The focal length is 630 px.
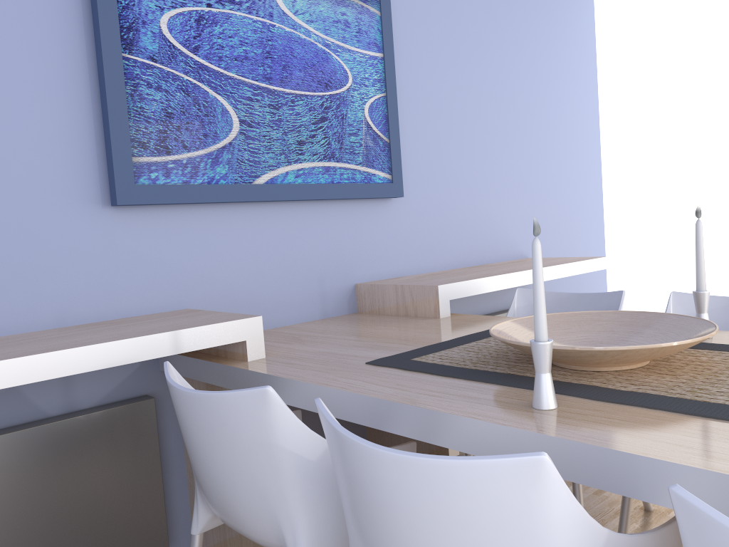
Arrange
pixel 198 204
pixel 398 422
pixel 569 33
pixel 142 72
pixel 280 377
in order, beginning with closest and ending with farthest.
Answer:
pixel 398 422, pixel 280 377, pixel 142 72, pixel 198 204, pixel 569 33

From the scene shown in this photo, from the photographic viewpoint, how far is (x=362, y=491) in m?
0.92

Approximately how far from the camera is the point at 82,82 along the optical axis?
1.92 metres

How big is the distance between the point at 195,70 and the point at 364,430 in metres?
1.58

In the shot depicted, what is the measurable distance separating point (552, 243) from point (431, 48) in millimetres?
1381

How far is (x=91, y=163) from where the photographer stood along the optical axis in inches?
76.3

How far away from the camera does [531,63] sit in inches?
139

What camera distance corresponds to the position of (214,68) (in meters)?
2.14

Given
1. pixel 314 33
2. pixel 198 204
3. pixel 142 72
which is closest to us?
pixel 142 72

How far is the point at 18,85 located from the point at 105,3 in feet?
1.18

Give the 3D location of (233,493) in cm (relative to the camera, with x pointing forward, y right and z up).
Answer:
(127, -26, -44)

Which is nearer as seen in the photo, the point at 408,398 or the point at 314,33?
the point at 408,398

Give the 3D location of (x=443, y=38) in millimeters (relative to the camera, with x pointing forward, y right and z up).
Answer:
(3039, 382, 1129)

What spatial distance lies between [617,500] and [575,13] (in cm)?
288

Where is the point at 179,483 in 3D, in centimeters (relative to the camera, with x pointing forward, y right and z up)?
(213, -62, -71)

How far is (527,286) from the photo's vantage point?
138 inches

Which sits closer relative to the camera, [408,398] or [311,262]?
[408,398]

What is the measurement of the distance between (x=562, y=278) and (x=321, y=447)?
2.84 m

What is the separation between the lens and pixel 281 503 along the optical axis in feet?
3.98

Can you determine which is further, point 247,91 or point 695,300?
point 247,91

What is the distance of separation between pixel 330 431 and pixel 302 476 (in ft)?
0.93

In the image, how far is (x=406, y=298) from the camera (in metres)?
2.45

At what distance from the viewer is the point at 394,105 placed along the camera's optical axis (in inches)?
107
